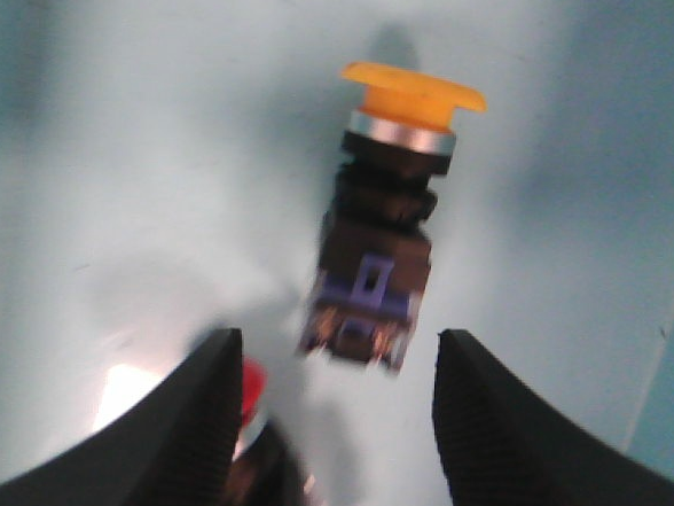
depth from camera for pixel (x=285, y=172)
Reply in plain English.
Depth: 18.6 centimetres.

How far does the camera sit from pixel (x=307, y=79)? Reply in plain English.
Close to 18.0 centimetres.

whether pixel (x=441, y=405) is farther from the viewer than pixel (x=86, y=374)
no

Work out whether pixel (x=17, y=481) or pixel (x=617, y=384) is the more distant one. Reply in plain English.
Pixel (x=617, y=384) sits farther back.

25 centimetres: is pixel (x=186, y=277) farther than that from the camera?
no

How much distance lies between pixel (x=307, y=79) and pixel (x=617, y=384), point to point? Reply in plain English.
approx 15.3 centimetres

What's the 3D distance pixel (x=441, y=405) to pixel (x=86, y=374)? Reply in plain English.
Roughly 13.9 centimetres in a straight line.

